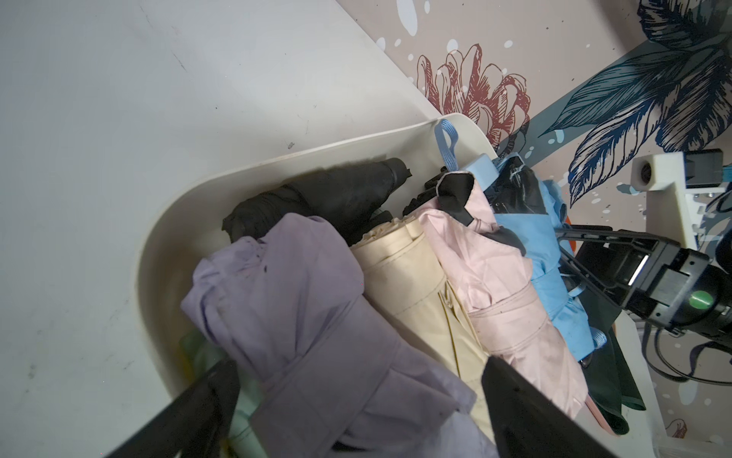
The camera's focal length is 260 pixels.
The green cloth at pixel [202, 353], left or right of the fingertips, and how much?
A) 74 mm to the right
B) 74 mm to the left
B)

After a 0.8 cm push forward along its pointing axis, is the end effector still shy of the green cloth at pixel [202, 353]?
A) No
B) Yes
B)

